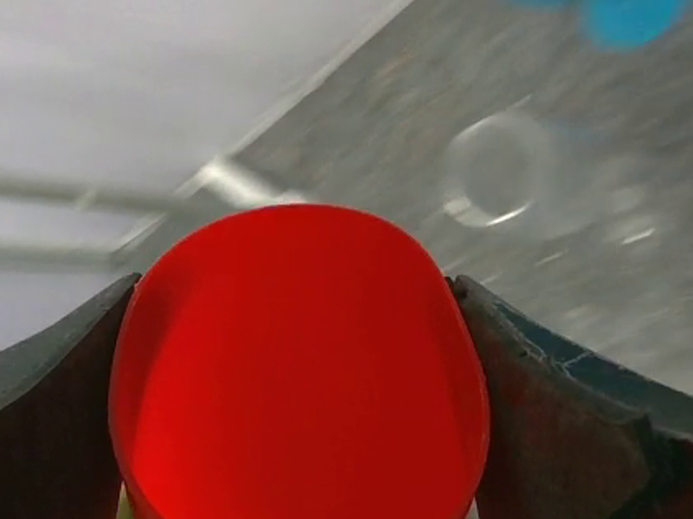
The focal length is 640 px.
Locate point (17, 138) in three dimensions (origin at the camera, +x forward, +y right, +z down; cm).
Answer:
(69.8, -37.6, -13.8)

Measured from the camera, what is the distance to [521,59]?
21.11 inches

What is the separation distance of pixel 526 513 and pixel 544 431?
1.7 cm

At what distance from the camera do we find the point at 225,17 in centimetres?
59.2

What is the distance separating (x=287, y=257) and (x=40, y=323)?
38.57 inches

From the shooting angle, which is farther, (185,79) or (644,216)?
(185,79)

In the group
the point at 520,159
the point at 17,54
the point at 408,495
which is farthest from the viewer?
the point at 17,54

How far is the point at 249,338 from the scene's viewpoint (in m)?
0.111

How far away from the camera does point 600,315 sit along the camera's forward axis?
19.03 inches

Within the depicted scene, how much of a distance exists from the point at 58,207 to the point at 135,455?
0.880 metres

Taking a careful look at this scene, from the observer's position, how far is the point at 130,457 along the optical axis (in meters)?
0.098

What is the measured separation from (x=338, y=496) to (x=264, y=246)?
0.168 feet

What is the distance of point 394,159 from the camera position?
0.633 m

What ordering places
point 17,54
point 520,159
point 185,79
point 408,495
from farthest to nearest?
point 185,79 > point 17,54 > point 520,159 > point 408,495

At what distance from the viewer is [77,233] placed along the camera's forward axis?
3.228 ft

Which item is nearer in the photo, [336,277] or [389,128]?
[336,277]

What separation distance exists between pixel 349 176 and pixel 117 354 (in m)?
0.579

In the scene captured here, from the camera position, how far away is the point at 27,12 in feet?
1.727

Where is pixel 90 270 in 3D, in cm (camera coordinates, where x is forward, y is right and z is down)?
(106.2, -43.5, 2.0)

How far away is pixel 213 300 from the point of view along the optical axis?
0.384ft

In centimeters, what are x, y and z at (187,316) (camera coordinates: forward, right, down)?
(11.4, -2.9, 1.0)

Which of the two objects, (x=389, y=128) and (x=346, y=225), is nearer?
(x=346, y=225)

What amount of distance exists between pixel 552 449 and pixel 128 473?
0.062 metres
